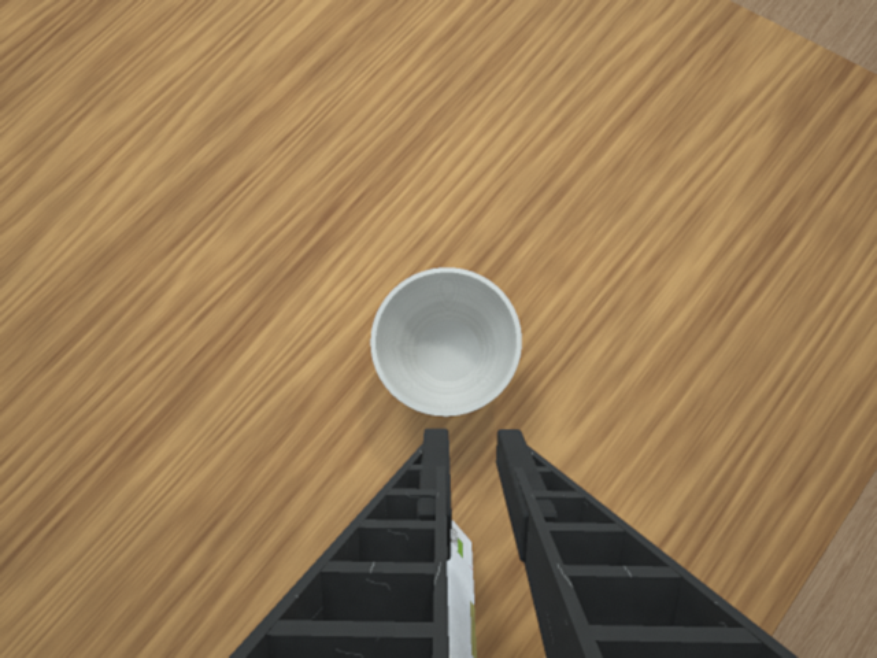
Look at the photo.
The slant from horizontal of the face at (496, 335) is 61°.
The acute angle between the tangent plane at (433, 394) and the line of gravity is 29°.
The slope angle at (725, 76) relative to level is 0°.
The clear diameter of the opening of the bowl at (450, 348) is 7.6 cm.
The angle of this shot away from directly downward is 14°.
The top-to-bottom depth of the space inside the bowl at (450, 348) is 3.7 cm.
